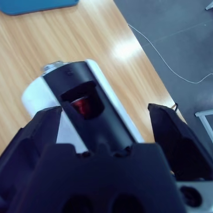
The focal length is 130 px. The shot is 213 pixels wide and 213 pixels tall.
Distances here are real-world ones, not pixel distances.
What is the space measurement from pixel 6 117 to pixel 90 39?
0.309 m

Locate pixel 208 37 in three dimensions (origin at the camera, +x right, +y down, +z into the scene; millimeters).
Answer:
(1626, -1095, 2165)

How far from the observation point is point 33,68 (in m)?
0.325

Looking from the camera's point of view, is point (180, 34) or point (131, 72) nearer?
point (131, 72)

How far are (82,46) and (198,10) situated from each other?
2.858m

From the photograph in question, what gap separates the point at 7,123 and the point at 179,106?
1674 millimetres

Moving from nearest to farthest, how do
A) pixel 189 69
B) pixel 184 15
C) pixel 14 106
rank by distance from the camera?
pixel 14 106
pixel 189 69
pixel 184 15

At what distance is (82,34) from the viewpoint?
40.0 centimetres

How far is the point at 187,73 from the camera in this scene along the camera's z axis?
5.776 ft

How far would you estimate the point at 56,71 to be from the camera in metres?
0.127

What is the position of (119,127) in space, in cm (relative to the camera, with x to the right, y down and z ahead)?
(1.4, 2.2, 13.8)

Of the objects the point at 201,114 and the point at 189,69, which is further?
the point at 189,69

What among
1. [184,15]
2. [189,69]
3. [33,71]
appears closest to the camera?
[33,71]

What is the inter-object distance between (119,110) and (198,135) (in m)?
1.818

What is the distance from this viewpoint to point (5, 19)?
327mm

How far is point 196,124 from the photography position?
5.252ft

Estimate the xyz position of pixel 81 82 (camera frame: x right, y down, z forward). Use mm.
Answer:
(-25, -24, 133)

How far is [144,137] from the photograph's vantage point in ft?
1.311

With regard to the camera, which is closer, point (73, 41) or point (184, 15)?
point (73, 41)

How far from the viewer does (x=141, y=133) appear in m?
0.399

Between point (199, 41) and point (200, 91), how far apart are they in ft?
2.795

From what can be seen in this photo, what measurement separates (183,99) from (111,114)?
174.2 centimetres

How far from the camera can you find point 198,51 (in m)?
1.976
